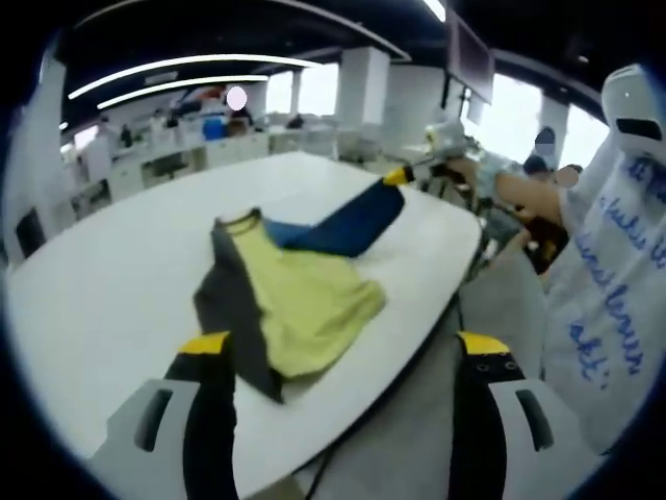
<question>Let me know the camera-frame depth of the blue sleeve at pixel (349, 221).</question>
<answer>Roughly 44.0cm.</answer>
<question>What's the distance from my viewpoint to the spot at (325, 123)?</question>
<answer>It's 267.4cm away.</answer>
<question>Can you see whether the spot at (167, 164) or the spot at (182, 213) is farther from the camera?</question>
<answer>I think the spot at (167, 164).</answer>
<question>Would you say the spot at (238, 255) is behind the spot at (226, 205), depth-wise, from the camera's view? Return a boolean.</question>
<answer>false</answer>
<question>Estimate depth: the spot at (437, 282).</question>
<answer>43.0cm from the camera.</answer>
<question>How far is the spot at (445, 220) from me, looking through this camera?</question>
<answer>Roughly 69.5cm.</answer>
